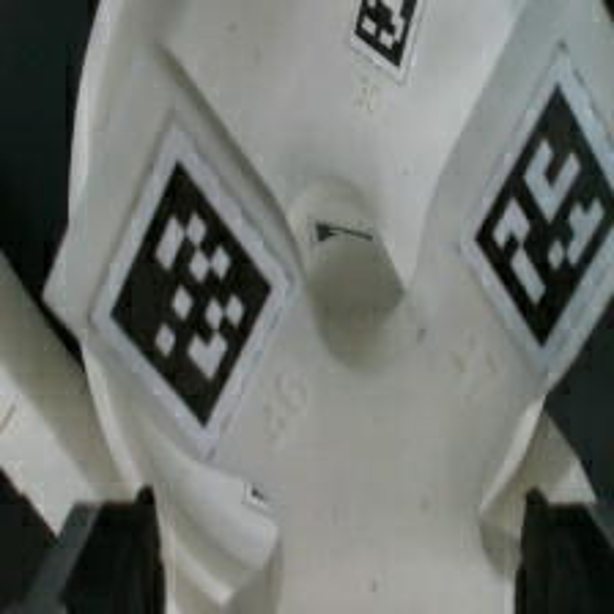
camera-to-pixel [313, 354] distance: 3 inches
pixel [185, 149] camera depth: 3 inches
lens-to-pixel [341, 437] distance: 3 inches
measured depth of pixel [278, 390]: 3 inches
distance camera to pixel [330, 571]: 3 inches
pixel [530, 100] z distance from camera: 3 inches
